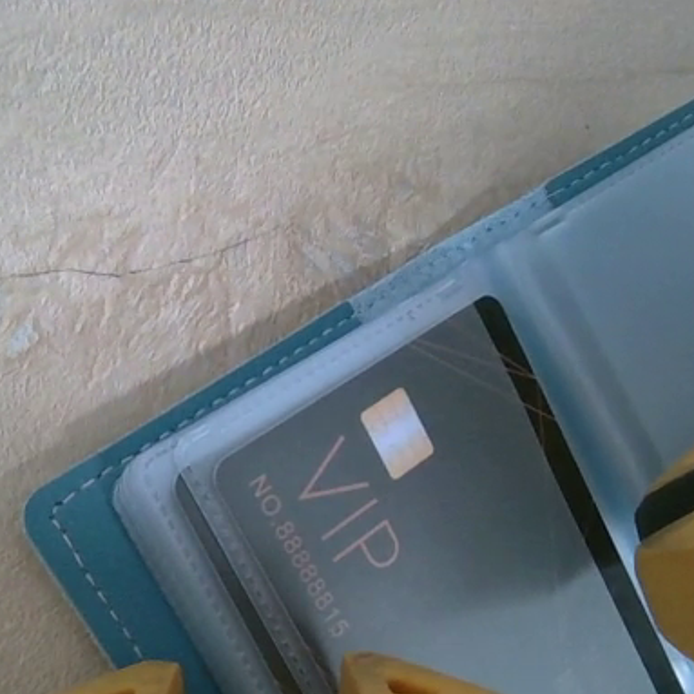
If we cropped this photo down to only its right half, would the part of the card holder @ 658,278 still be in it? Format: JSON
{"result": "yes"}
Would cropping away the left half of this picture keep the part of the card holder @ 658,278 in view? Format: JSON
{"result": "yes"}
